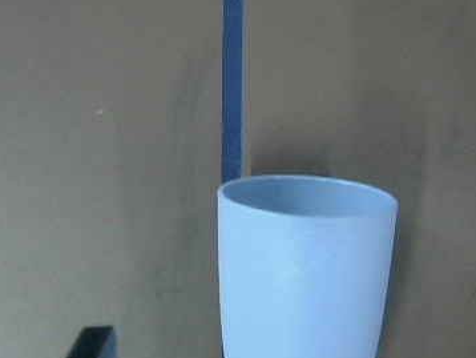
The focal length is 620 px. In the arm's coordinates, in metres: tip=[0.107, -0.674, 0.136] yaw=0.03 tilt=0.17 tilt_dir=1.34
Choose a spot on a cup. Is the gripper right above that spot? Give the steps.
Cup: pixel (305, 318)
Going straight down, the gripper lands at: (277, 275)
Gap right in the picture ≈ 0.010 m
Gap up in the picture ≈ -0.017 m
Picture right, in the arm's axes = (cos(yaw), sin(yaw)) = (cos(0.03), sin(0.03)) = (1.000, 0.030)
Picture up, in the arm's axes = (-sin(yaw), cos(yaw)) = (-0.030, 1.000)
Move = gap right × picture right + gap up × picture up = 0.010 × (1.000, 0.030) + (-0.017) × (-0.030, 1.000) = (0.011, -0.017) m
Target = tip + move = (0.107, -0.674) + (0.011, -0.017) = (0.118, -0.691) m
Length of the move = √(0.011² + (-0.017)²) = 0.02025 m
Lined up (within 0.02 m)? 0.02025 ≥ 0.02, so no
